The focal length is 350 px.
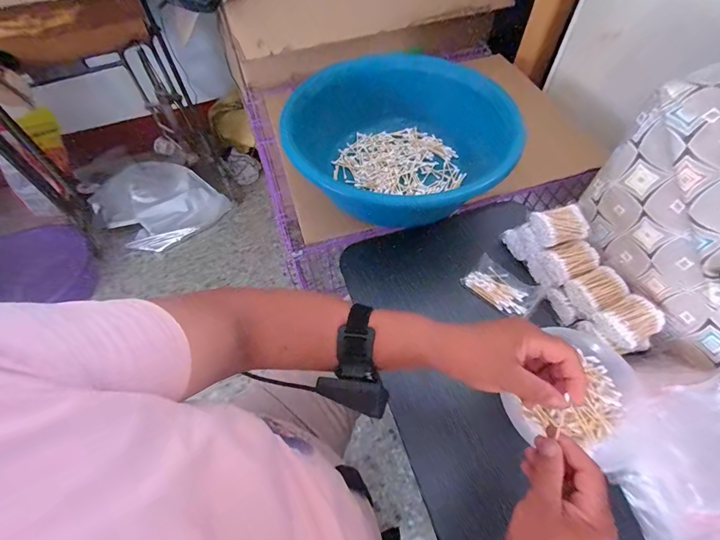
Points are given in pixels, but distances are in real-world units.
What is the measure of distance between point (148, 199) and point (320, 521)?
1.279 meters

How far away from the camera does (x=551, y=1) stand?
856 mm

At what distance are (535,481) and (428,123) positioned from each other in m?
0.659

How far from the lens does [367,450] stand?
2.967ft

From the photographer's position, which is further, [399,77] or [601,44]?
[601,44]

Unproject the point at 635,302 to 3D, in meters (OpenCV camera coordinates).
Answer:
(0.387, 0.045, 0.487)

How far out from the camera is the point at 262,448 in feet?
0.896

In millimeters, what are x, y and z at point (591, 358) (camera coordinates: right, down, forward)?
(313, 119, 469)

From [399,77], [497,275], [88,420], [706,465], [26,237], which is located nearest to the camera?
[88,420]

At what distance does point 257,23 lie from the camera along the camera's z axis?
0.789 m

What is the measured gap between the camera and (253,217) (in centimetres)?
132.1

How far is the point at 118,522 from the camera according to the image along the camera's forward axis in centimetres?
16.3

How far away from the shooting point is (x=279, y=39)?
0.868 meters

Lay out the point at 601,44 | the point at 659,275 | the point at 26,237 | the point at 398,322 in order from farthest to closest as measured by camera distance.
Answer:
the point at 26,237, the point at 601,44, the point at 659,275, the point at 398,322

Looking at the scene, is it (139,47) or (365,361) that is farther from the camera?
(139,47)

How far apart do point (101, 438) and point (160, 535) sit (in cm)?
5.7

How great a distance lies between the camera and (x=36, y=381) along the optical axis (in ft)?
0.568

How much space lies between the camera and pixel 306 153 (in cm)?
71.8

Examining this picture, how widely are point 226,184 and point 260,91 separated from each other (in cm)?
52.8

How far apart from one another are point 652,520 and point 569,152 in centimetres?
81.8

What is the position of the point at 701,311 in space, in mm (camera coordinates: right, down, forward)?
(432, 53, 439)

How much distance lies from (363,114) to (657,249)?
545mm
